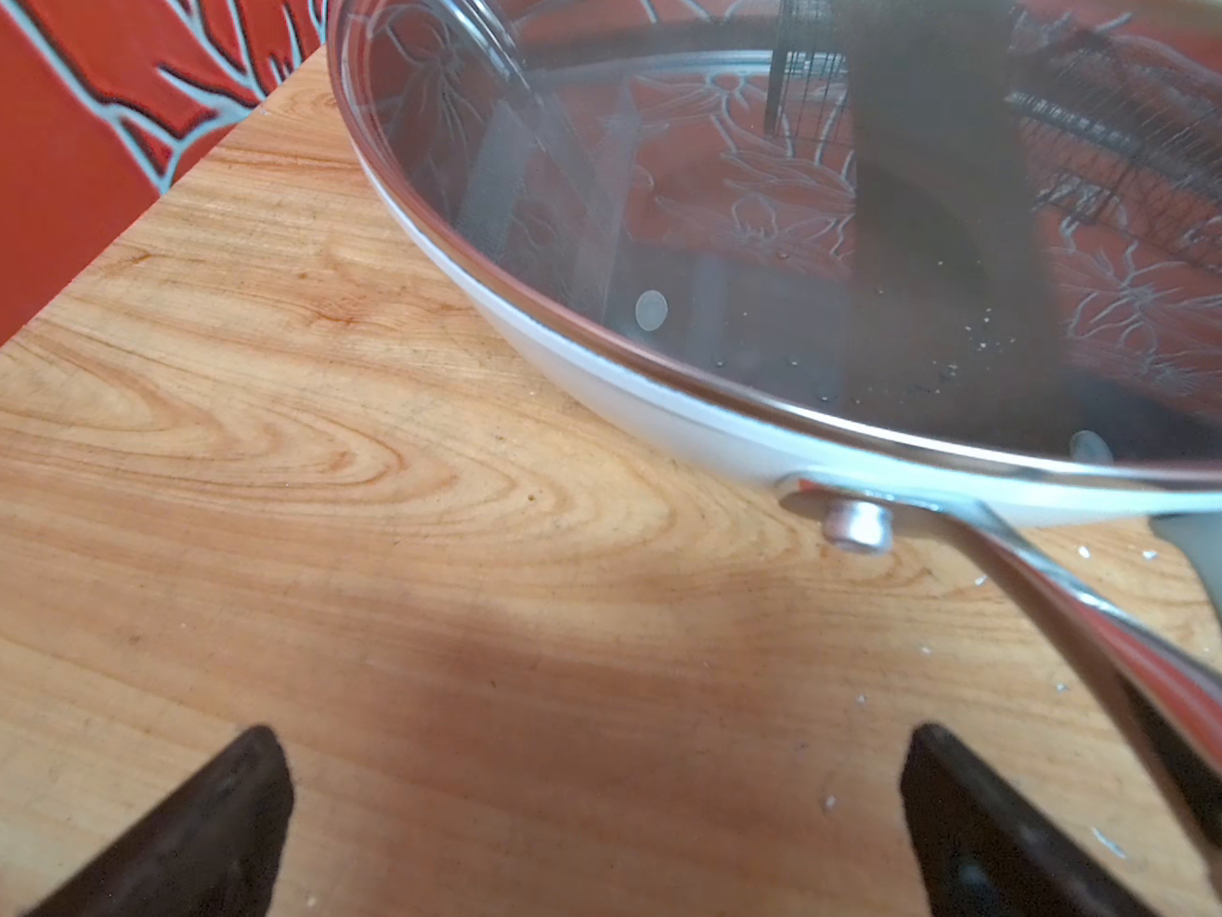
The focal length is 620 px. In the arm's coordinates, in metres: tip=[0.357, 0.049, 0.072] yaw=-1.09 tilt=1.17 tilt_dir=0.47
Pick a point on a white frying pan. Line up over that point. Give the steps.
White frying pan: pixel (588, 373)
Where the gripper would land: (592, 821)
Gap right in the image ≈ -0.001 m
Gap up in the image ≈ 0.047 m
Image right, in the arm's axes = (cos(yaw), sin(yaw)) = (cos(-1.09), sin(-1.09)) = (0.462, -0.887)
Image up, in the arm's axes = (-sin(yaw), cos(yaw)) = (0.887, 0.462)
Move = gap right × image right + gap up × image up = -0.001 × (0.462, -0.887) + 0.047 × (0.887, 0.462) = (0.041, 0.023) m
New position = tip + move = (0.357, 0.049) + (0.041, 0.023) = (0.398, 0.072) m
Distance to move = √(0.041² + 0.023²) = 0.047 m
Already lined up (within 0.02 m)? 0.047 ≥ 0.02, so no
